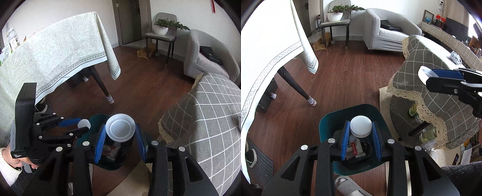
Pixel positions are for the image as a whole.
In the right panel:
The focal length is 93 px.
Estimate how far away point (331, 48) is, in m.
1.203
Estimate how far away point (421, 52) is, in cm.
19.7
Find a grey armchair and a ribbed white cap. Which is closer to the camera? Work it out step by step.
Grey armchair: pixel (385, 37), depth ≈ 86.4 cm
Ribbed white cap: pixel (361, 126), depth ≈ 11.9 cm
Depths: 11.9 < 86.4
Answer: ribbed white cap
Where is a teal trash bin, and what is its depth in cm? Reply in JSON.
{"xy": [331, 120], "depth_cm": 34.4}
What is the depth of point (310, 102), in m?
0.593
